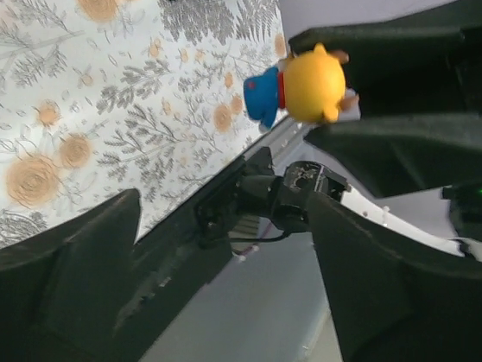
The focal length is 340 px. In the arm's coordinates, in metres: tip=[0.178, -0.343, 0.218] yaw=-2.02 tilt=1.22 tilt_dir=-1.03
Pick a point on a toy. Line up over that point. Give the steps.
Toy: pixel (308, 87)
Going straight down, the gripper lands at: (16, 184)
Error right in the image ≈ 0.003 m
Error up in the image ≈ 0.045 m
Image right, in the arm's axes = (cos(yaw), sin(yaw)) = (cos(-2.02), sin(-2.02)) = (-0.434, -0.901)
Image up, in the arm's axes = (-sin(yaw), cos(yaw)) = (0.901, -0.434)
Move = error right * image right + error up * image up = 0.003 * (-0.434, -0.901) + 0.045 * (0.901, -0.434) = (0.039, -0.022) m
Target = tip + move = (0.178, -0.343) + (0.039, -0.022) = (0.217, -0.365) m
Distance to move = sqrt(0.039^2 + (-0.022)^2) = 0.045 m
Lined up already (within 0.02 m)? 0.045 >= 0.02, so no
